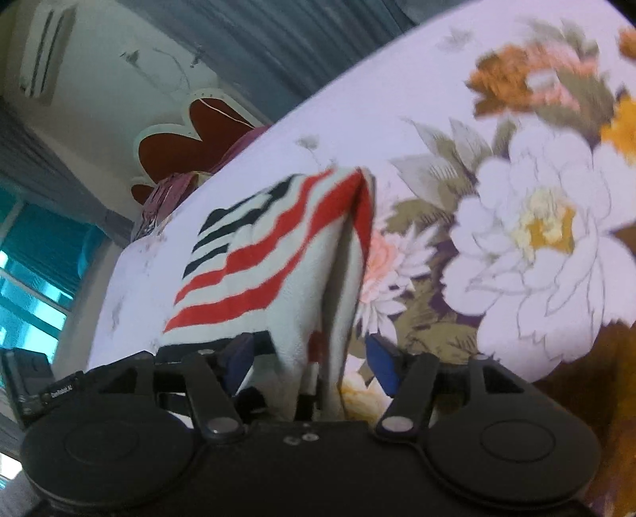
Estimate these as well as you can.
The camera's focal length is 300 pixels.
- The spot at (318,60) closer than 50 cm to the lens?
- Nope
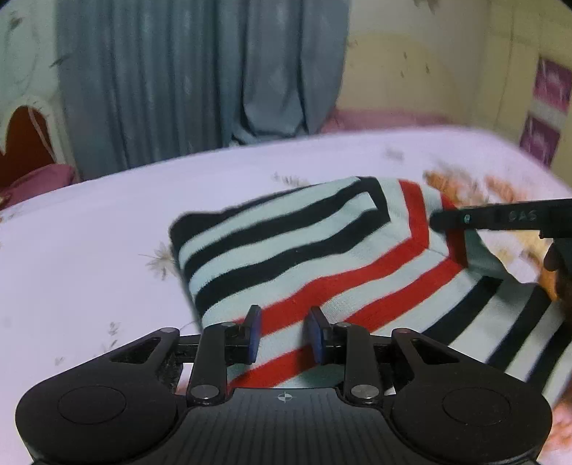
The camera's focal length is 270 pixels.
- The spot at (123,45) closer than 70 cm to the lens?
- Nope
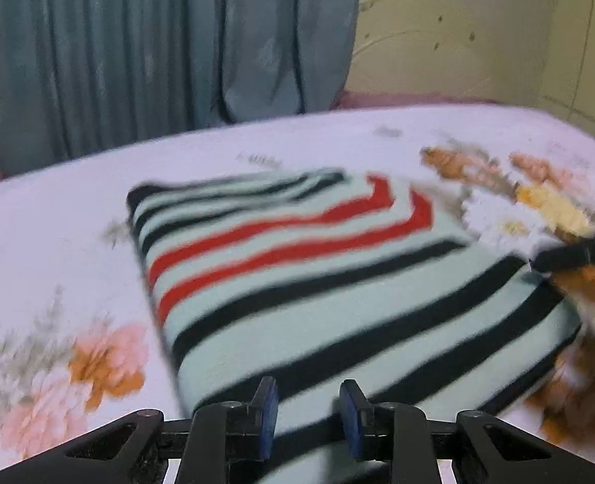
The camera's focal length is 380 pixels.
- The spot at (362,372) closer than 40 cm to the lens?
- Yep
